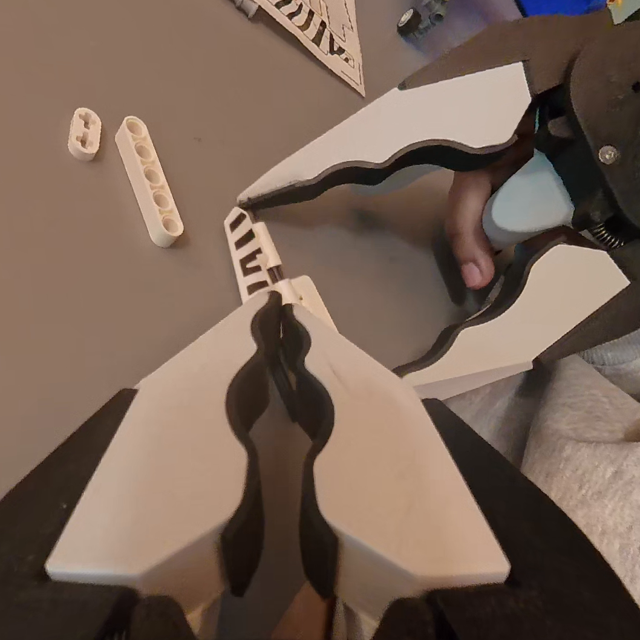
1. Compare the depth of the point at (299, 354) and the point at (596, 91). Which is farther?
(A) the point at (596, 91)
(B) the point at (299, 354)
A
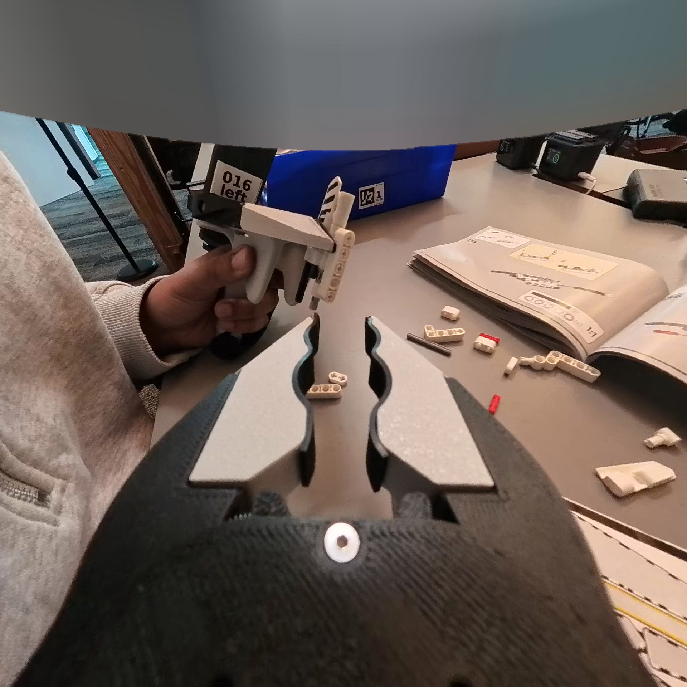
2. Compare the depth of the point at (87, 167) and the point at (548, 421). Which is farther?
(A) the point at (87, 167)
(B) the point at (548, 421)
A
